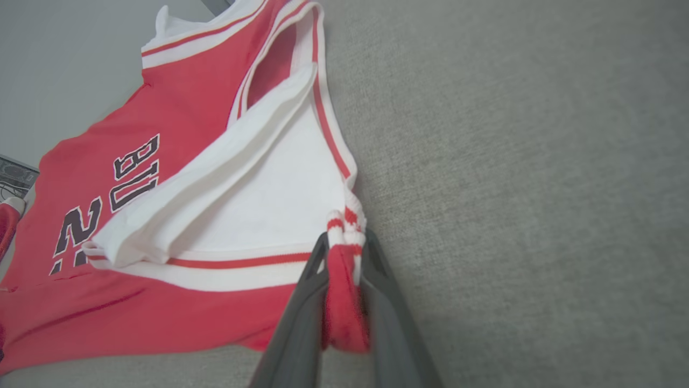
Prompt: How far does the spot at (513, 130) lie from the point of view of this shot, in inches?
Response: Roughly 3.4 in

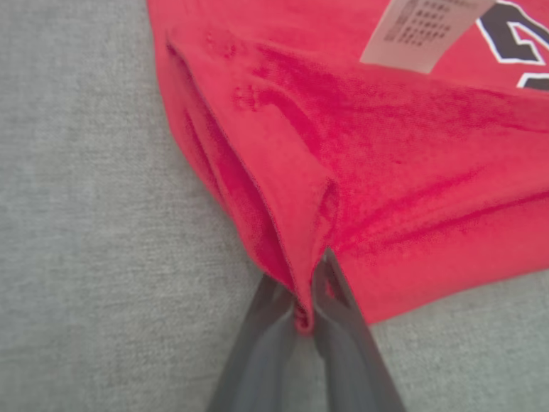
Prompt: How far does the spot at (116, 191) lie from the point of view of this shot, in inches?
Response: Roughly 3.9 in

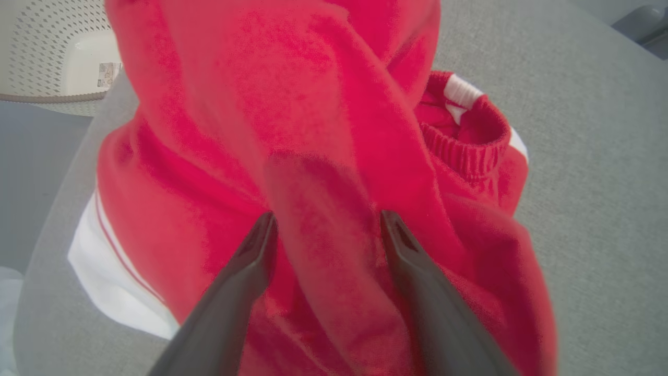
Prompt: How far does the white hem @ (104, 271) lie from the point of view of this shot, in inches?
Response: Roughly 5.6 in

